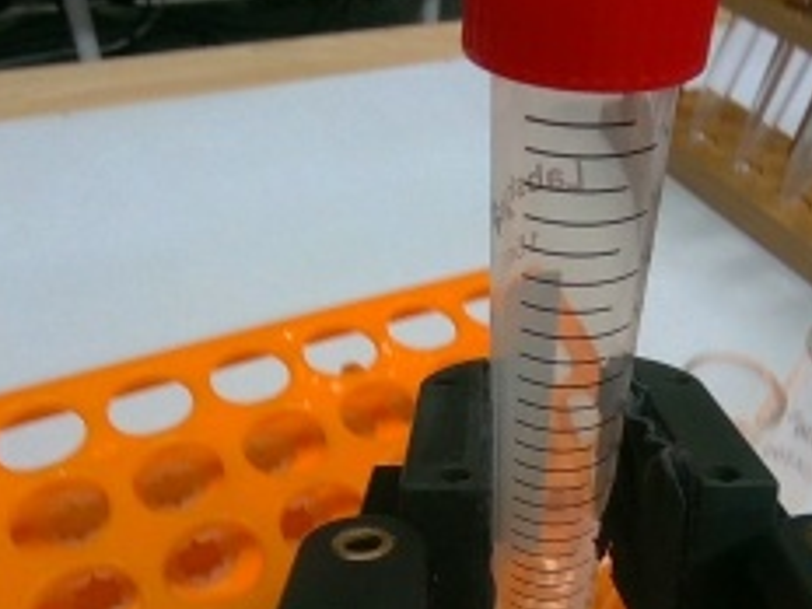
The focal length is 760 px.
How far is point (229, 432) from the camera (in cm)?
16.3
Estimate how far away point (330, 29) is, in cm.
195.8
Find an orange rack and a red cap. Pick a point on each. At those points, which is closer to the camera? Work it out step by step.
Orange rack: pixel (92, 505), depth ≈ 15.0 cm
Red cap: pixel (600, 36), depth ≈ 5.4 cm
Comparison: 5.4 < 15.0
Closer: red cap
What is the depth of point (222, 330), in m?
0.255
